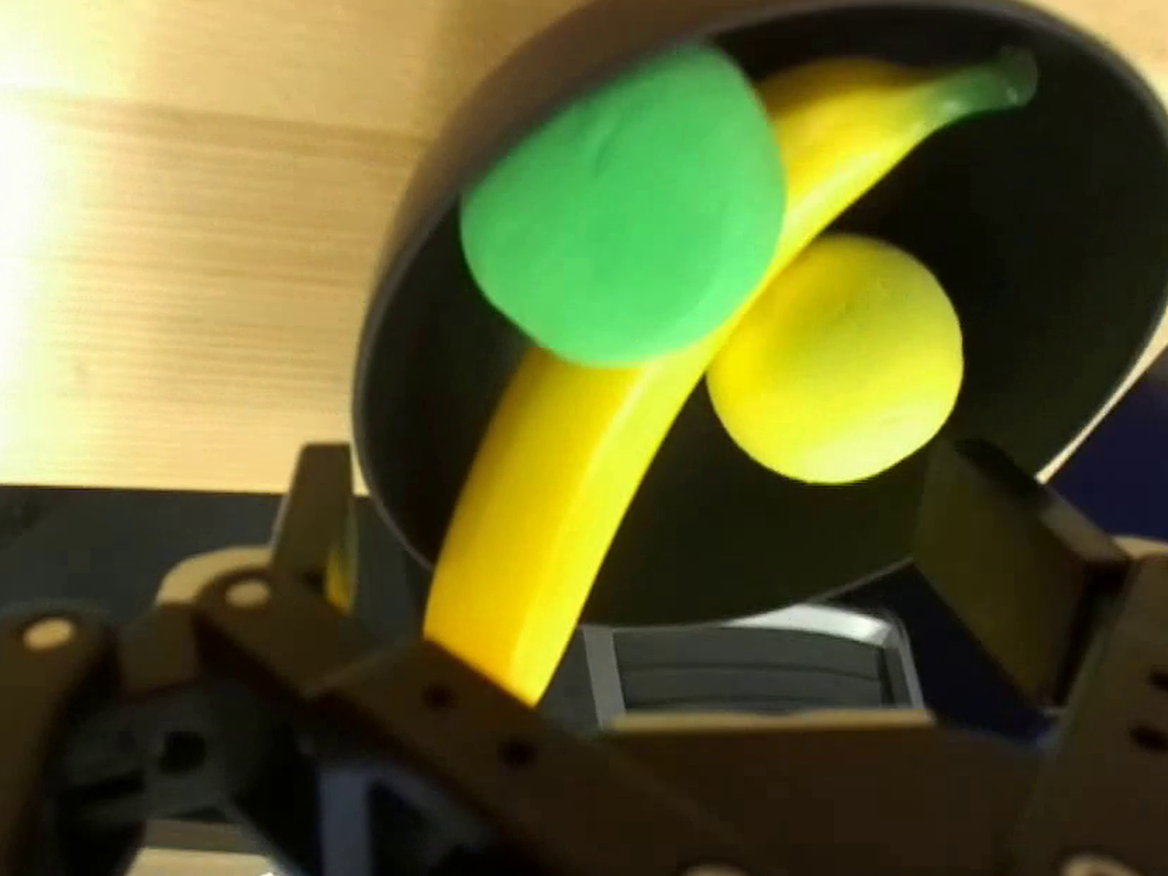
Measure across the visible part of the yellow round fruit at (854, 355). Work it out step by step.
Physical span ≈ 5.5 cm
Edge pixels: (765, 468), (925, 268)
Apparent span = √((925 − 765)² + (468 − 268)²) = 256 px
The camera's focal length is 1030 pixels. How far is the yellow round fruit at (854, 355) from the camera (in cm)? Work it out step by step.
Distance from the camera = focal length × physical span ÷ apparent span = 1030 × 5.5 ÷ 256 = 22.1 cm
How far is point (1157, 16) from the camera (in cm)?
23.0
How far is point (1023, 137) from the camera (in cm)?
21.7
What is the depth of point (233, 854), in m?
0.771
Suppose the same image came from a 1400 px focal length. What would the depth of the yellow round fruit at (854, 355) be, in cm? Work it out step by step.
Distance from the camera = focal length × physical span ÷ apparent span = 1400 × 5.5 ÷ 256 = 30.1 cm
